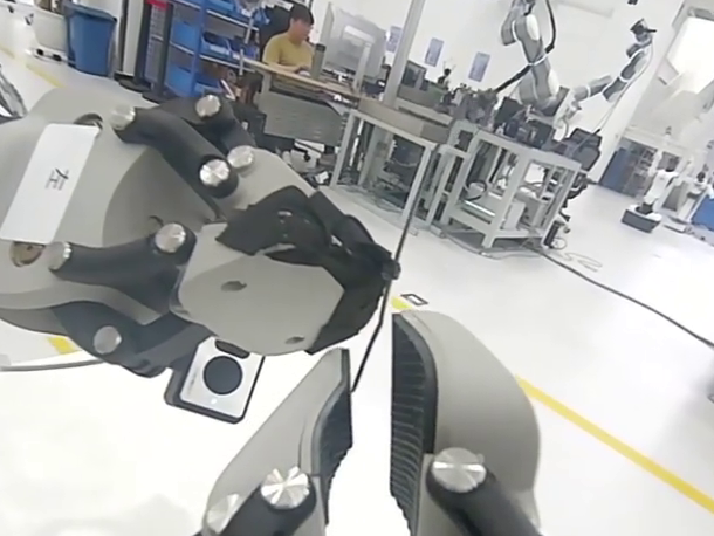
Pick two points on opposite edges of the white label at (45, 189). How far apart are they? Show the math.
True size ~ 3.9 cm
Opposite edges: (24, 242), (73, 125)
Apparent size = sqrt((73 - 24)**2 + (242 - 125)**2) = 127 px
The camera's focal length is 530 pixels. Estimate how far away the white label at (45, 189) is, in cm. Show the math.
Depth = focal length * true size / apparent size = 530 * 3.9 / 127 = 16.3 cm
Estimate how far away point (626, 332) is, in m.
3.34
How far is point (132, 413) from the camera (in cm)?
42.8
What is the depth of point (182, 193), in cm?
15.6
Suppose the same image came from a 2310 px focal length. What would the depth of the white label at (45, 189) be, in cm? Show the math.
Depth = focal length * true size / apparent size = 2310 * 3.9 / 127 = 70.9 cm
